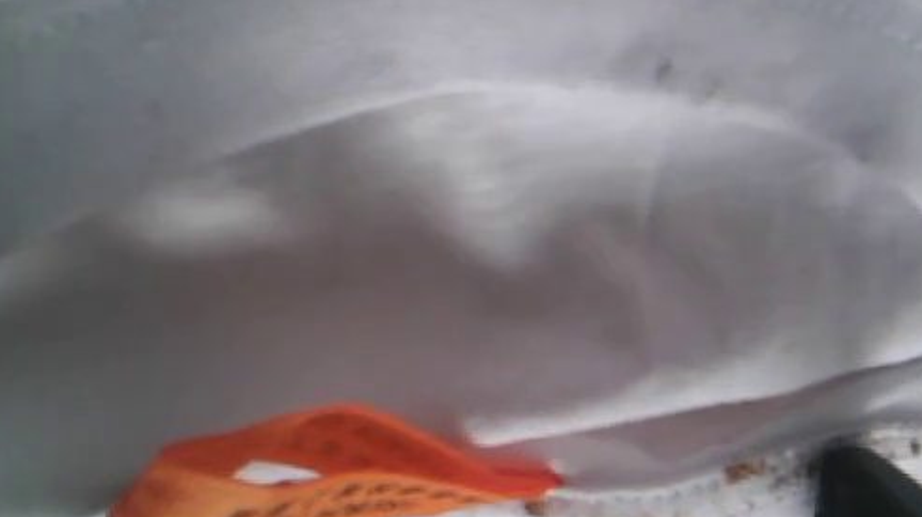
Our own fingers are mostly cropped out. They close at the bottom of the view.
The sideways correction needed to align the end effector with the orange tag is 1.4 inches to the left.
